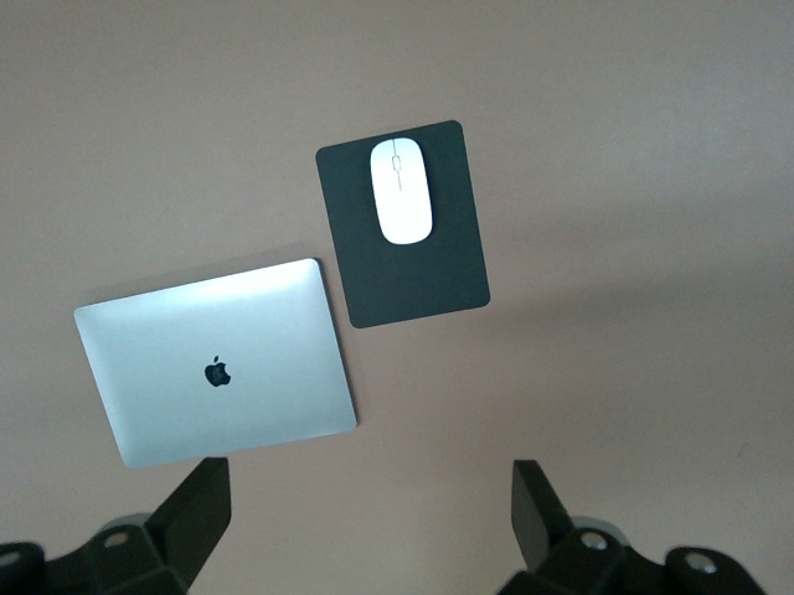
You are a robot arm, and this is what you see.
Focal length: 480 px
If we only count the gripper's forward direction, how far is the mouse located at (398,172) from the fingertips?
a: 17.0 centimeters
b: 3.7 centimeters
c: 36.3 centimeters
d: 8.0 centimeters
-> c
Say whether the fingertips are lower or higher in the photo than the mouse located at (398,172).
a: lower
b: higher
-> a
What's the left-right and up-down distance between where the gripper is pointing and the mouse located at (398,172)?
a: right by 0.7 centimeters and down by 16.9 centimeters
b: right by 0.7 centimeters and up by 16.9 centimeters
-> b
